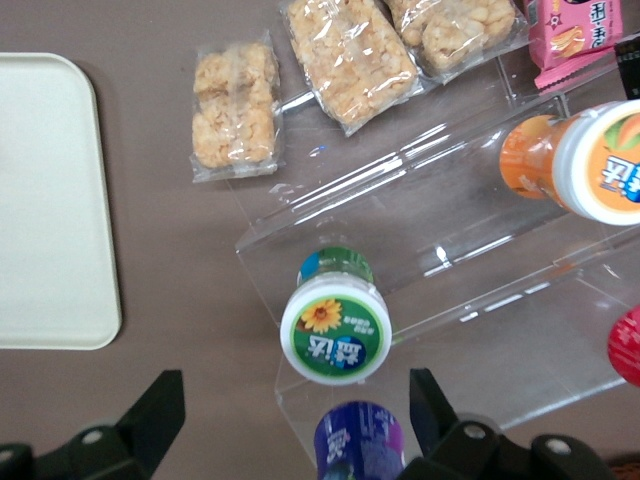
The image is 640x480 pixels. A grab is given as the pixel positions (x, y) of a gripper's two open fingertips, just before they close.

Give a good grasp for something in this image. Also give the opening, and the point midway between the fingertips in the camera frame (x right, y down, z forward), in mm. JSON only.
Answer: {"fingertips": [[185, 107], [296, 105]], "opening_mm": 89, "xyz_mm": [-67, -107, 306]}

